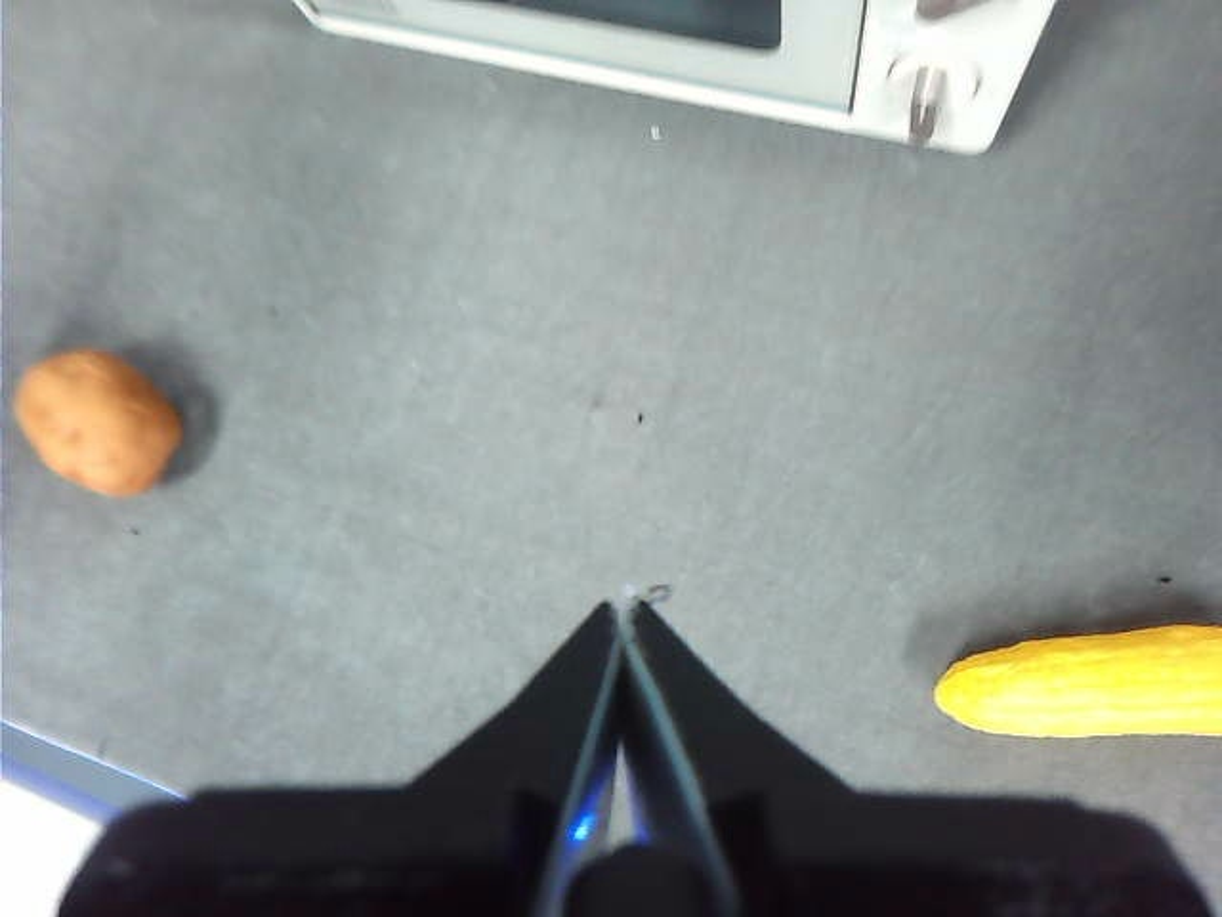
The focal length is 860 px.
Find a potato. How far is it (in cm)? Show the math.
Pixel: (96, 423)
Endpoints: (63, 478), (129, 361)
Size in the image = √((129 − 63)² + (478 − 361)²) = 134 px
Actual size ≈ 6.6 cm
Distance from the camera = focal length × actual size ÷ size in the image = 860 × 6.6 ÷ 134 = 42.4 cm
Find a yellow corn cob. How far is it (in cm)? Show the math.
Pixel: (1089, 681)
Endpoints: (1076, 636), (1077, 737)
Size in the image = √((1077 − 1076)² + (737 − 636)²) = 101 px
Actual size ≈ 4.0 cm
Distance from the camera = focal length × actual size ÷ size in the image = 860 × 4.0 ÷ 101 = 34.1 cm
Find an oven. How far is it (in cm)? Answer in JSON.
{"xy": [764, 46], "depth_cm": 37.9}
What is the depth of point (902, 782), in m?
0.390
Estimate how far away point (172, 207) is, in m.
0.496
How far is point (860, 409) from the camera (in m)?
0.417
